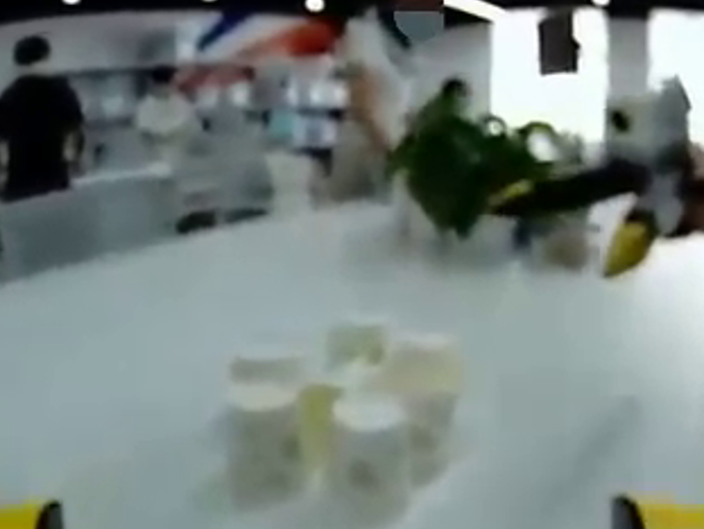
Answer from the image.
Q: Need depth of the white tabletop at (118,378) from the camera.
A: 0.50 m
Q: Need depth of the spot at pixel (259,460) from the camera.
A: 0.33 m
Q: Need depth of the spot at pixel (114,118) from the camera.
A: 4.36 m
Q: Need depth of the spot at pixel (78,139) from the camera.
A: 2.09 m
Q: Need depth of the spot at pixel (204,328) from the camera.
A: 0.63 m
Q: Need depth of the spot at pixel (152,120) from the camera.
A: 3.80 m
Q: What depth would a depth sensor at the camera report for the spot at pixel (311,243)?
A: 1.05 m
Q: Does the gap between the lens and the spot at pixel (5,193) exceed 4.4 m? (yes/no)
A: No
